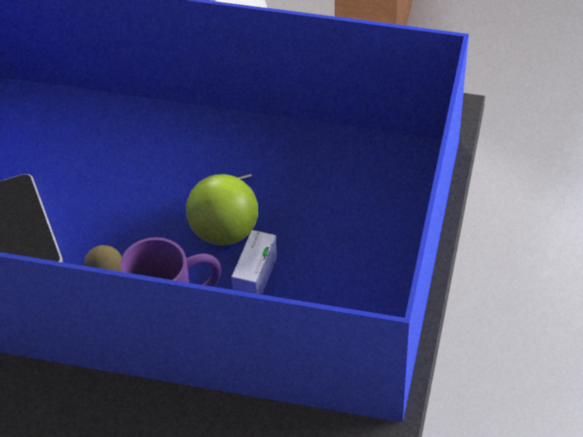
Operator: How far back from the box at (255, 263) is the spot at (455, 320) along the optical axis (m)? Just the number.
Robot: 1.00
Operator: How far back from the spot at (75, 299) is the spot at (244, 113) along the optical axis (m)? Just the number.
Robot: 0.32
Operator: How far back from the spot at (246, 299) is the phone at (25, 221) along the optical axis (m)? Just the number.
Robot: 0.27
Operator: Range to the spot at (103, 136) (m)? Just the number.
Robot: 1.70
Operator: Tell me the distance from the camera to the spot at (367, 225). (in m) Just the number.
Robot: 1.60
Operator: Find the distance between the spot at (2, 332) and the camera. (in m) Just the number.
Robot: 1.48
